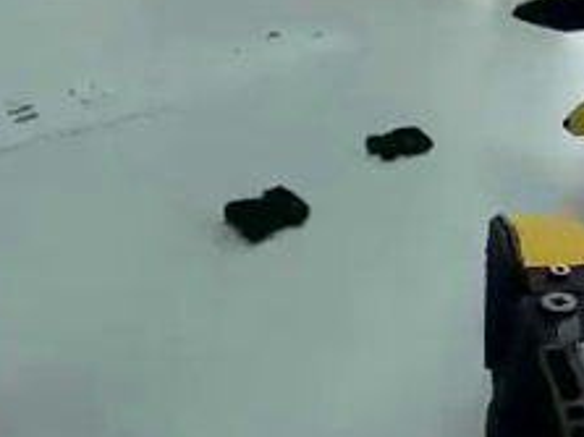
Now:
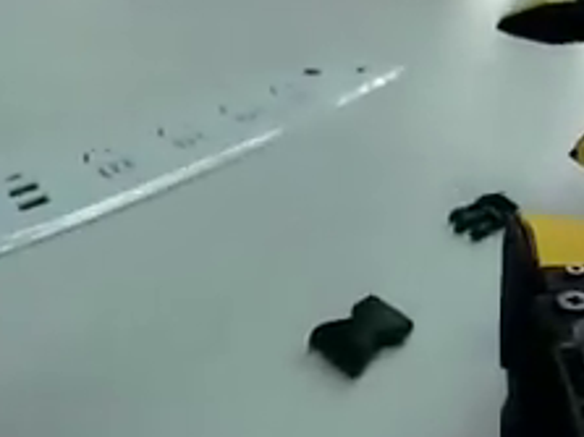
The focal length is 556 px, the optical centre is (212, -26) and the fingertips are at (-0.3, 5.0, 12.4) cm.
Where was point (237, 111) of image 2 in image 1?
[243, 93]
